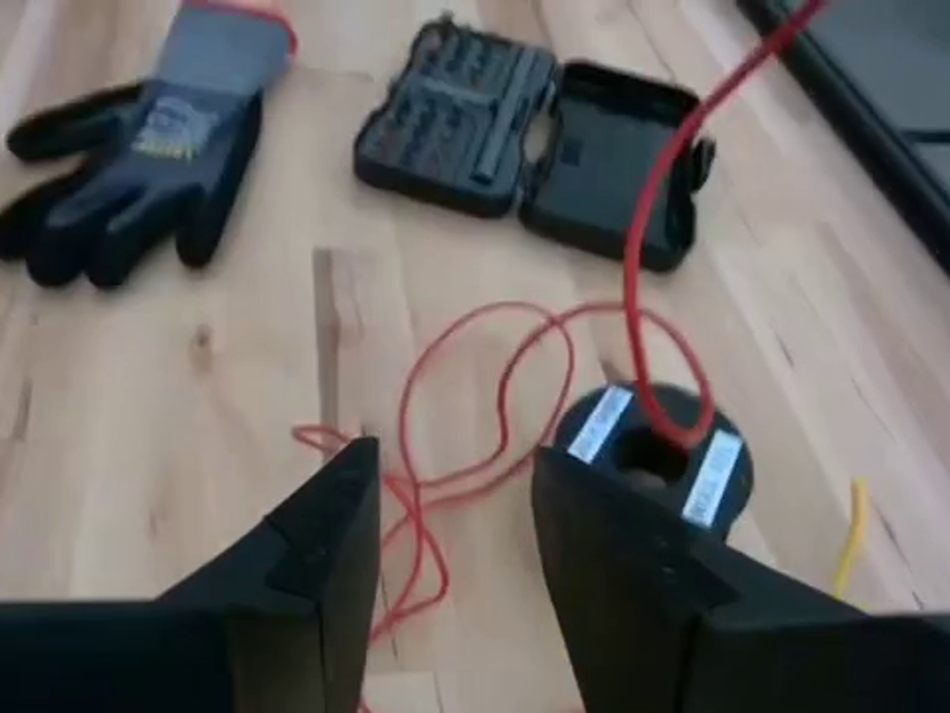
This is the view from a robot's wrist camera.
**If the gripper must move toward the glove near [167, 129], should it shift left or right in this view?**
left

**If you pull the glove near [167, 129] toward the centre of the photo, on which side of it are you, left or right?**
right

